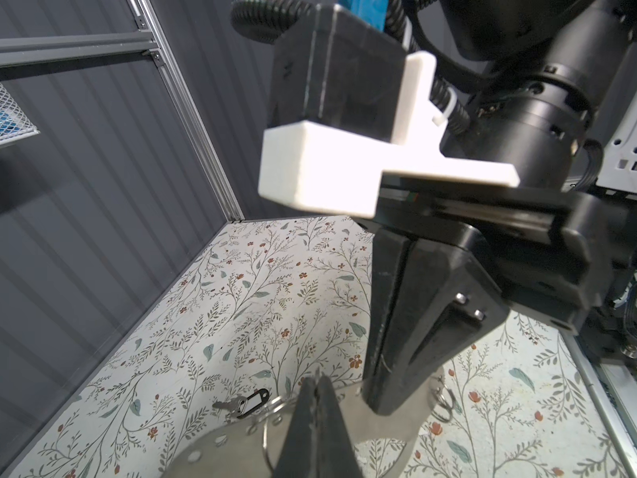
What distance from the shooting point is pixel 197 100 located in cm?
69.9

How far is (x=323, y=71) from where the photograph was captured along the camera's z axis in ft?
0.207

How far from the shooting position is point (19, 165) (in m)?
0.415

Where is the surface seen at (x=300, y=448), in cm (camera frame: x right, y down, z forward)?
(-0.4, 4.7, 6.4)

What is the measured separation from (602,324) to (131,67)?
0.906m

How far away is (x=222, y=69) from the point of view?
63.6cm

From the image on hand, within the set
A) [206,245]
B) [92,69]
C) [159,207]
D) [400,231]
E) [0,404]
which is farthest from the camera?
[206,245]

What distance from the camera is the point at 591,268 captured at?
0.093m

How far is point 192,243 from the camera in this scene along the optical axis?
73.2 centimetres

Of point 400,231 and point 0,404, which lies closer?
point 400,231

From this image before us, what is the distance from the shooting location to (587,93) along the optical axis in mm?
117

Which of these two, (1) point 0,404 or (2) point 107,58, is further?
(2) point 107,58

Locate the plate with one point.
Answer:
(217,453)

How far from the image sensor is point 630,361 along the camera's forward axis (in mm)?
291

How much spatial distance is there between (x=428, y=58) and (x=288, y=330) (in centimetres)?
42.1

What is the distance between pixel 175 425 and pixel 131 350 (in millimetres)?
206

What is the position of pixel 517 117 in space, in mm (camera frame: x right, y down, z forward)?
(86, -49, 118)

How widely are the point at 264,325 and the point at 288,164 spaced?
16.99 inches
